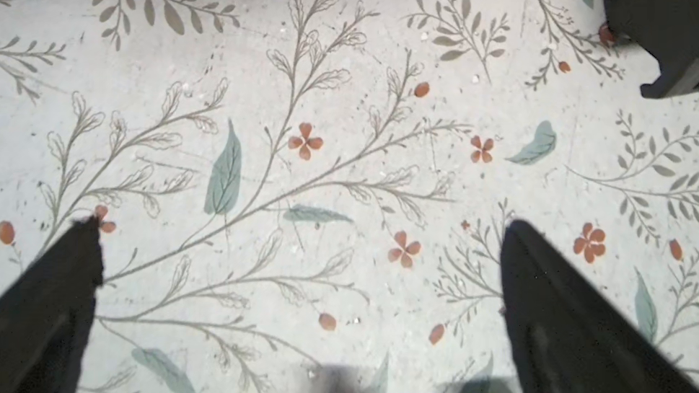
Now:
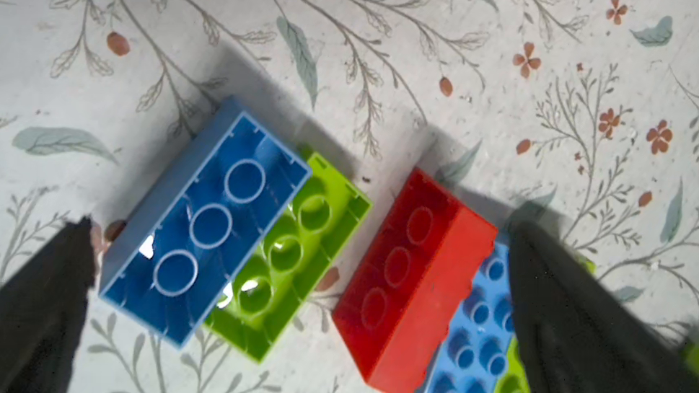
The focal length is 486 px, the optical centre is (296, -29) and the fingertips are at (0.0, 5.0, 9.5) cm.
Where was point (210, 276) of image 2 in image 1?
out of view
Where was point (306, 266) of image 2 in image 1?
out of view
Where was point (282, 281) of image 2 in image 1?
out of view
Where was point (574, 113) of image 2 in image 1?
[479, 271]
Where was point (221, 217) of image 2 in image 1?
out of view
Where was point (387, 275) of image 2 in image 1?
out of view
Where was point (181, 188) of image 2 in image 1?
out of view
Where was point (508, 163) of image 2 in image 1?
[426, 358]
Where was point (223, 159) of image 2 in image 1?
out of view
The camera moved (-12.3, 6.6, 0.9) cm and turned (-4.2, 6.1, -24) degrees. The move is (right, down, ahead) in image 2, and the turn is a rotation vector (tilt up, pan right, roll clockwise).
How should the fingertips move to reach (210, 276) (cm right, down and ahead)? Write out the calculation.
Same point in image 1: out of view, so can't triangulate
Estimated depth ~ 15.2 cm
Right of the camera ~ -2.7 cm
Down from the camera ~ 8.9 cm
From the fingertips = (right, down, depth) - fingertips = (-2.7, 8.9, 15.2) - (0.0, 5.0, 9.5) = (-2.7, 3.9, 5.7) cm
Between the fingers? no
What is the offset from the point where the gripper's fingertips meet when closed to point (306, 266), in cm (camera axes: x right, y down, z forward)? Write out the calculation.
Same point in image 1: out of view, so can't triangulate
Estimated depth ~ 17.5 cm
Right of the camera ~ 0.4 cm
Down from the camera ~ 9.9 cm
From the fingertips = (right, down, depth) - fingertips = (0.4, 9.9, 17.5) - (0.0, 5.0, 9.5) = (0.4, 4.9, 8.0) cm
Between the fingers? no
